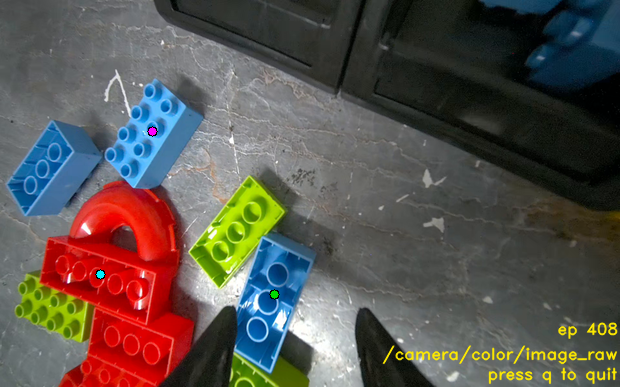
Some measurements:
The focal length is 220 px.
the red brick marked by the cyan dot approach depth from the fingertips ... 0.052 metres.
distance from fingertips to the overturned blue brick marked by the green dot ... 0.029 metres.
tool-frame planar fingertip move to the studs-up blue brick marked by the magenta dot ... Left 0.093 metres, then up 0.058 metres.
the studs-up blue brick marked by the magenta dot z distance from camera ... 0.144 metres.
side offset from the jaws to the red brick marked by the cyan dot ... Left 0.137 metres.
